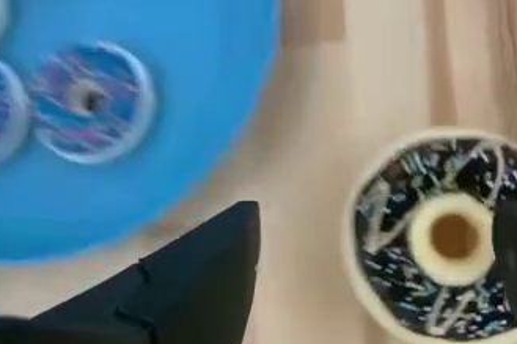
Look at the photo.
[request] To slip past the blue-iced donut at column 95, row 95 without contact, should the gripper travel along the left or right part of the frame?
[reply] Right
[request] After a pan to centre the blue-iced donut that goes twice as far as needed, on which side of centre does the blue-iced donut end up, left or right?
[reply] Right
